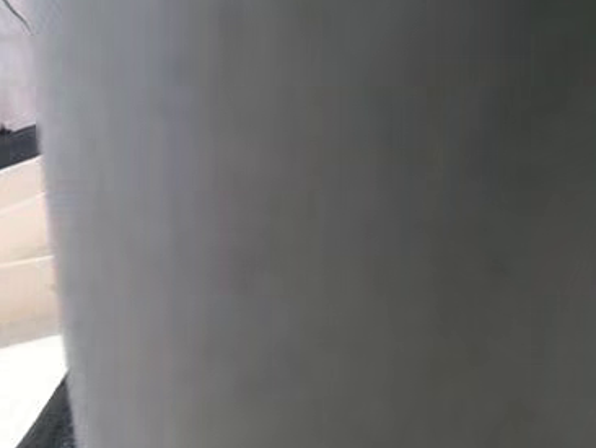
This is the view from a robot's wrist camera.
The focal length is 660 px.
Operator: How much distance separates the camera from the white leg at pixel (381, 269)? I need it in centimetres.
Robot: 4.7 centimetres.
Operator: From the camera's point of view, which is nearer: pixel (38, 326) or pixel (562, 440)?
Robot: Pixel (562, 440).
Operator: Work out how far pixel (113, 150) is from the camera's viewpoint. I need it in centimetres.
Robot: 4.7 centimetres.
Operator: What depth would a depth sensor at the camera report for pixel (254, 230)? I need it in centimetres.
Robot: 4.6 centimetres.
Operator: Find the distance between the white leg at pixel (381, 269) and pixel (562, 440). I need it in centimetres.
Robot: 2.1 centimetres.
